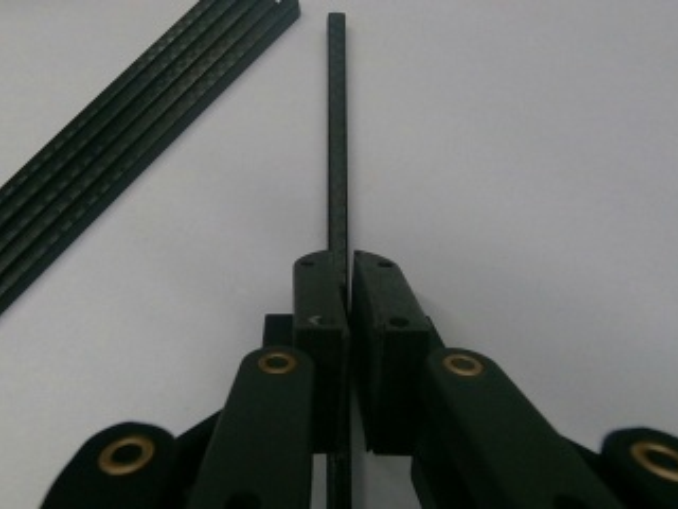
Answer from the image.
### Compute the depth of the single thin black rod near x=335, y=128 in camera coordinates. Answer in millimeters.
140 millimeters

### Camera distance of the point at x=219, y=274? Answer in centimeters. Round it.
12 centimeters

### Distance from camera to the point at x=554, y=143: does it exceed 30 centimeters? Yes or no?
No

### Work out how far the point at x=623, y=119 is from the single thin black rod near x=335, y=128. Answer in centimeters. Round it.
9 centimeters

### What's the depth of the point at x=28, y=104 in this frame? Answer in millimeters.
146 millimeters

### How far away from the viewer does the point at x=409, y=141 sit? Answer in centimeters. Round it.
14 centimeters

